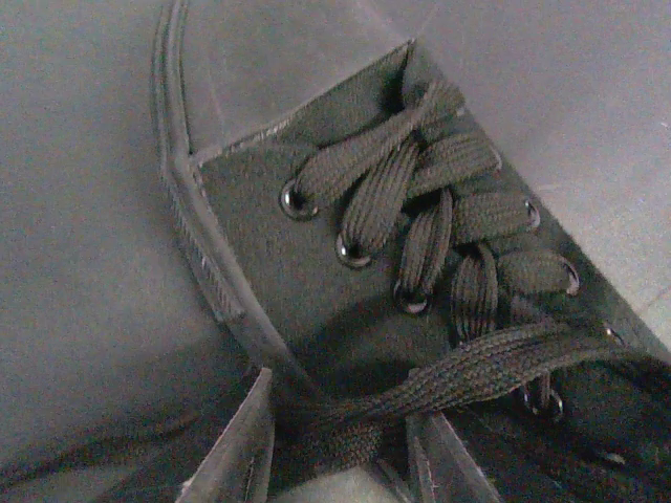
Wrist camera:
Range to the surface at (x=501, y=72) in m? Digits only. 0.172
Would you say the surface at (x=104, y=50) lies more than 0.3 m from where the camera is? No
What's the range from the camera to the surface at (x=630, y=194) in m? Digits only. 0.178
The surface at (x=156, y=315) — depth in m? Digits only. 0.114
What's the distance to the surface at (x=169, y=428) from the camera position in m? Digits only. 0.107
